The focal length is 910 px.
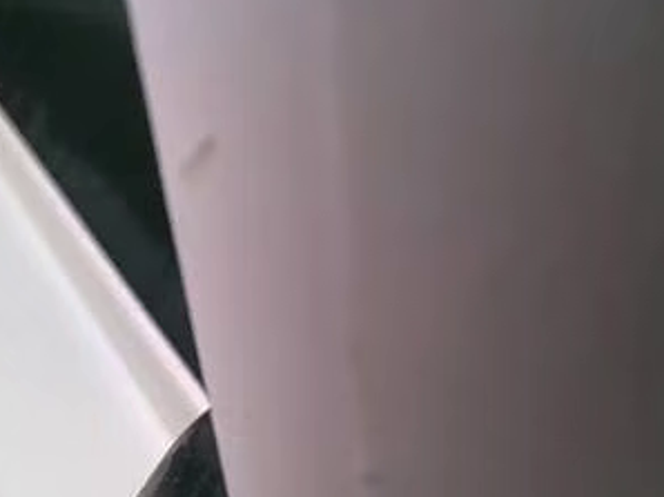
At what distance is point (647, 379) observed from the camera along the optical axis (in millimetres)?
50

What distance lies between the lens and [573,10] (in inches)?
1.68

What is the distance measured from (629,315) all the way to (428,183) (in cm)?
1.3

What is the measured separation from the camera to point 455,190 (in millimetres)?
47

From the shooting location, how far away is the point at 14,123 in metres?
0.364

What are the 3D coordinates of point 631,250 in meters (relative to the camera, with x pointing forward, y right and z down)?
(0.047, 0.016, 0.000)

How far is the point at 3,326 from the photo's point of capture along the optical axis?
23.6cm

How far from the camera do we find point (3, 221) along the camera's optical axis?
280mm

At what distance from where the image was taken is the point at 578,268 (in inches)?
1.87

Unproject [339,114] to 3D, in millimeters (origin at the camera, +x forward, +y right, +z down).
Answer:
(47, 0, -7)

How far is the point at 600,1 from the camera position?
0.042m

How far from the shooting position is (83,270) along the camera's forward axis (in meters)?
0.243

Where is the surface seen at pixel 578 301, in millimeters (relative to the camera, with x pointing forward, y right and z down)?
(48, 13, 3)

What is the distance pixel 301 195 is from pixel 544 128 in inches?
0.54
